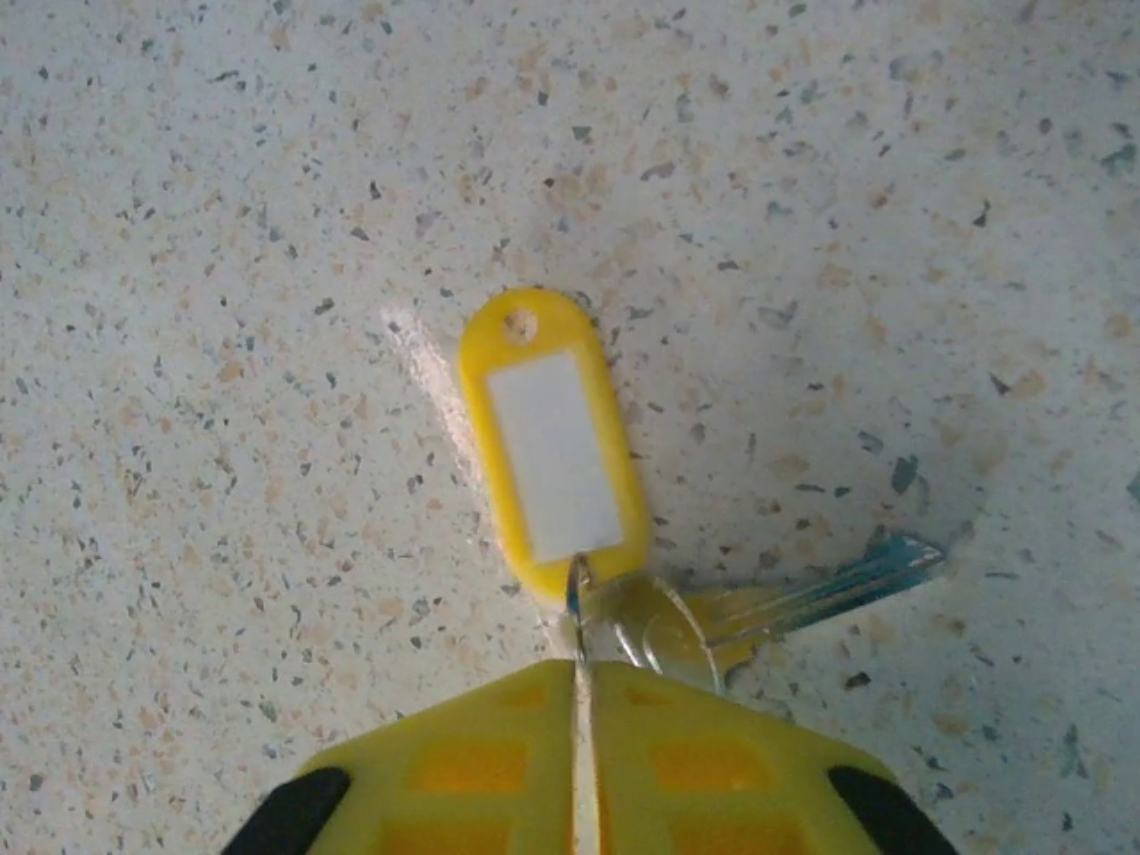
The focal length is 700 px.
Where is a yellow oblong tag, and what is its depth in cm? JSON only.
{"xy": [563, 485], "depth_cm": 10.9}
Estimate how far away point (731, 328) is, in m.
0.099
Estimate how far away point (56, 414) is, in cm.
14.8
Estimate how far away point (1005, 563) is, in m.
0.089
